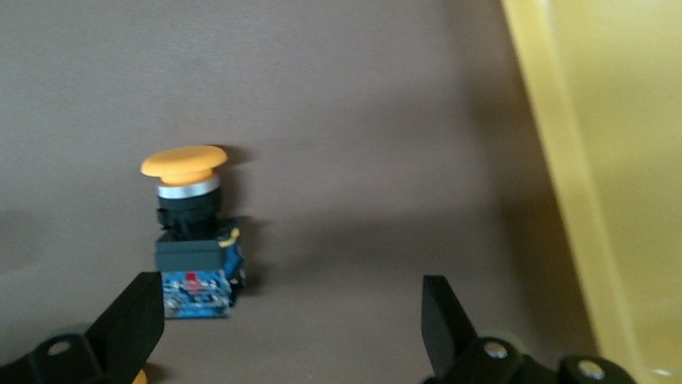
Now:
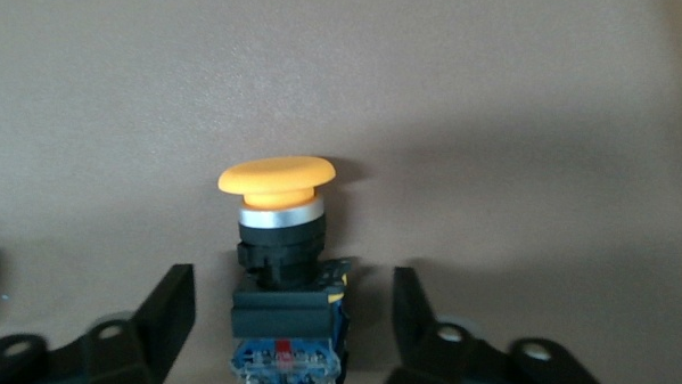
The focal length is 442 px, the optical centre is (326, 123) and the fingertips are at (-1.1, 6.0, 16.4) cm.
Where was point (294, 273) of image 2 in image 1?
[197, 228]
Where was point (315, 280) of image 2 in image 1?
[214, 233]
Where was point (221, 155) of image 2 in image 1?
[149, 144]
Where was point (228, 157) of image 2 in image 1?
[154, 146]
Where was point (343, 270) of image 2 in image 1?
[235, 225]
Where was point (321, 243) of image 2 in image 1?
[217, 207]
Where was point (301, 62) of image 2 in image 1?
[204, 75]
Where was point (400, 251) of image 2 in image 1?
[278, 211]
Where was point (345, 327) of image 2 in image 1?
[241, 264]
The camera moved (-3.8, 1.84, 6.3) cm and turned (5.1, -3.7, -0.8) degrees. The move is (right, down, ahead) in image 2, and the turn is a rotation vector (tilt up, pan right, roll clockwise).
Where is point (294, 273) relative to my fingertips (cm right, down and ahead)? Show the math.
Same point in image 1: (197, 228)
Lens distortion: small
Corrected for the turn = (197, 228) rotated by (-5.1, 3.7, 0.8) degrees = (223, 267)
Disparity in x = 223 − 294 = -71 px
Pixels from centre = 223 − 326 = -103 px
Depth = (focal length × move right − pixels from centre × move ahead) / disparity = (442 × (-3.8) − (-103) × 6.3) / (-71) = (-1679.6 − (-648.9)) / (-71) = -1030.7 / (-71) = 14.5 cm
Right of the camera = (x − centre x) × depth / focal length = (294 − 326) × 14.5 / 442 = -1.0 cm
Down from the camera = (y − centre y) × depth / focal length = (273 − 123) × 14.5 / 442 = 4.9 cm
From the fingertips = (right, down, depth) − fingertips = (-1.0, 4.9, 14.5) − (-1.1, 6.0, 16.4) = (0.1, -1.1, -1.9) cm
Between the fingers? maybe
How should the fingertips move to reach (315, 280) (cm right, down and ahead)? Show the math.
Same point in image 1: (214, 233)
Lens distortion: small
Corrected for the turn = (214, 233) rotated by (-5.1, 3.7, 0.8) degrees = (240, 273)
Disparity in x = 240 − 315 = -75 px
Pixels from centre = 240 − 326 = -86 px
Depth = (focal length × move right − pixels from centre × move ahead) / disparity = (442 × (-3.8) − (-86) × 6.3) / (-75) = (-1679.6 − (-541.8)) / (-75) = -1137.8 / (-75) = 15.2 cm
Right of the camera = (x − centre x) × depth / focal length = (315 − 326) × 15.2 / 442 = -0.4 cm
Down from the camera = (y − centre y) × depth / focal length = (280 − 123) × 15.2 / 442 = 5.4 cm
From the fingertips = (right, down, depth) − fingertips = (-0.4, 5.4, 15.2) − (-1.1, 6.0, 16.4) = (0.7, -0.6, -1.2) cm
Between the fingers? yes
